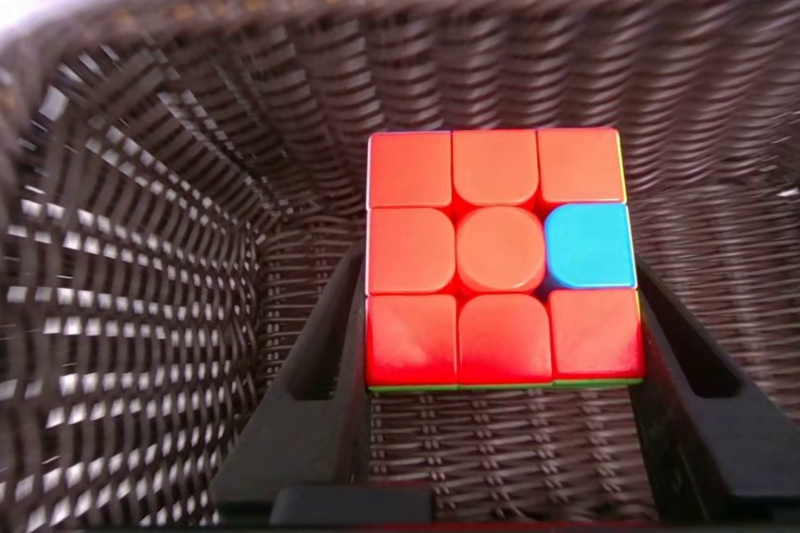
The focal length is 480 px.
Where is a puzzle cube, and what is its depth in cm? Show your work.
Location: (501, 256)
Opposite edges: (456, 249), (544, 249)
Size in pixels = 544 - 456 = 88 px
Real size: about 2.0 cm
Distance = focal length * real size / size in pixels = 480 * 2.0 / 88 = 10.9 cm
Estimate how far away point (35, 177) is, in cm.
12.6
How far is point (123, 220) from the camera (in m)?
0.149
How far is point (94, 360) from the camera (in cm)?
13.4
